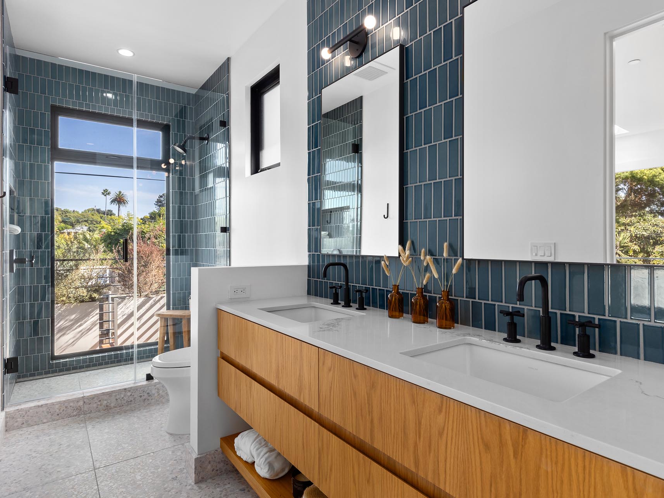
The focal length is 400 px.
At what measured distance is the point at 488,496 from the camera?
0.74 meters

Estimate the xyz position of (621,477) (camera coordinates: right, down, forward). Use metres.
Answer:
(0.41, 0.33, 0.57)

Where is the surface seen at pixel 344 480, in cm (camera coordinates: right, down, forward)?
(4, 66, 113)

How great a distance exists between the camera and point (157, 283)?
314 cm

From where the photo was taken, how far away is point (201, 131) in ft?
11.4

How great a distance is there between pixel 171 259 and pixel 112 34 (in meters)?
1.76

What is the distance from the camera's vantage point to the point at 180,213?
10.6 feet

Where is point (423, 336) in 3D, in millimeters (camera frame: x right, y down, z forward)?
(295, 283, 1284)

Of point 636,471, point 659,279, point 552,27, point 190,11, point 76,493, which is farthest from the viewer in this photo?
point 190,11

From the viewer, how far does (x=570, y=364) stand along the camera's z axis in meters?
1.02

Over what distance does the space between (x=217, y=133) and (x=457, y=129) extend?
2.53m

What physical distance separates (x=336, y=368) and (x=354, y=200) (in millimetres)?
1053

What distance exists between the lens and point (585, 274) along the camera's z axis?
3.71ft

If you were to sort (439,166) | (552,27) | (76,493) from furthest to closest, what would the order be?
(76,493) > (439,166) > (552,27)

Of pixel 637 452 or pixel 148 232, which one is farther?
pixel 148 232

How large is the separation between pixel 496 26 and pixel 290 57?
5.05 feet

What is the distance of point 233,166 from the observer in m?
3.41

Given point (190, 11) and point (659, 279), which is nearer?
point (659, 279)

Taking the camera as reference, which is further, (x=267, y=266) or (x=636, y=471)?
(x=267, y=266)

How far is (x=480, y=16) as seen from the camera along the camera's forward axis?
1391 millimetres

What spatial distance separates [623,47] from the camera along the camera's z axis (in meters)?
1.03

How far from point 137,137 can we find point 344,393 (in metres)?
2.84

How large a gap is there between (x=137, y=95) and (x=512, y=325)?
322 centimetres
